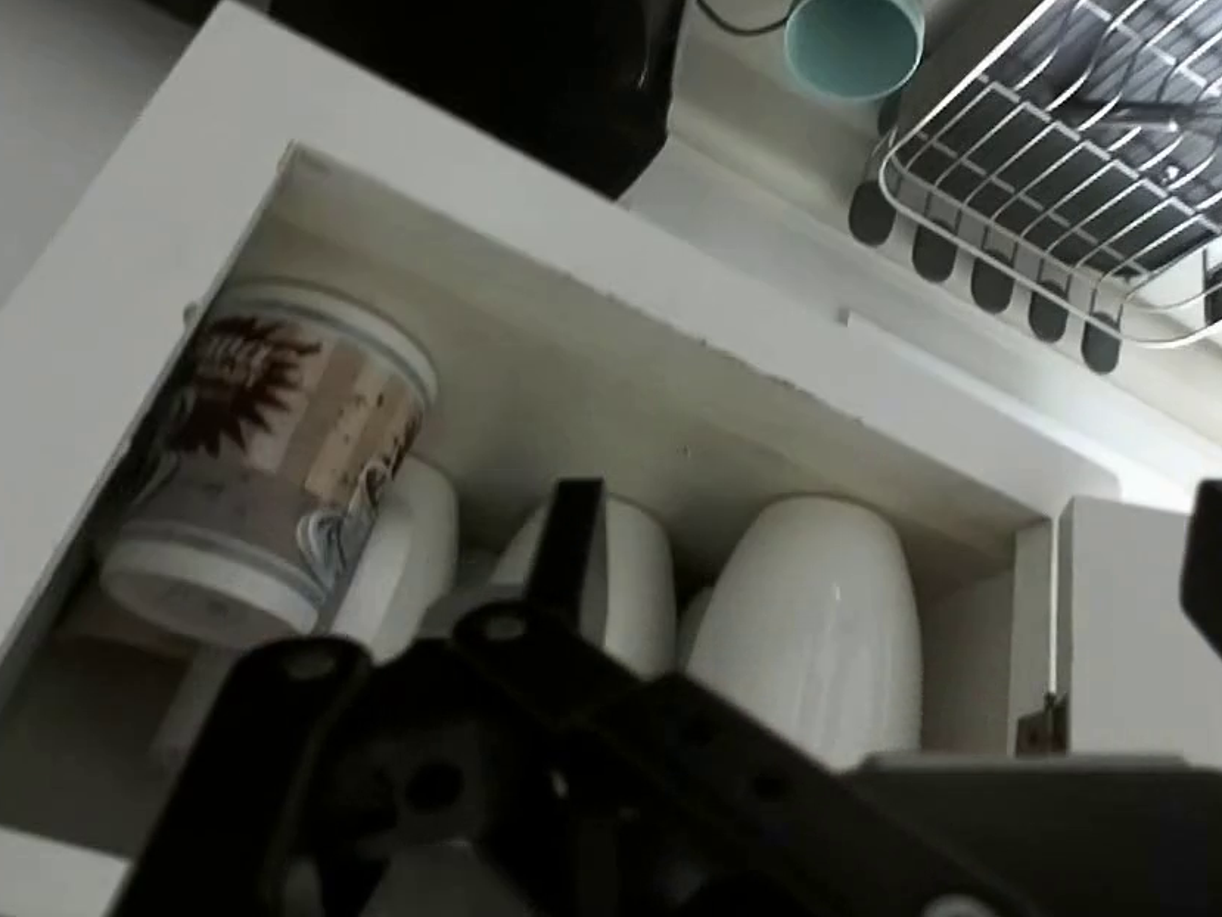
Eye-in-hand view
1. Measure the patterned mug seen at (274, 444) for me, longest side. (Unit: centimetres)
12.5cm.
2. open gripper how much for the patterned mug seen at (274, 444) in centimetres?
8.4cm.
3. Checking: how far is the patterned mug seen at (274, 444) from my camera right now in centimetres?
37.1cm.
4. Estimate depth: the bottom shelf seen at (584, 358). (Unit: centimetres)
38.3cm.
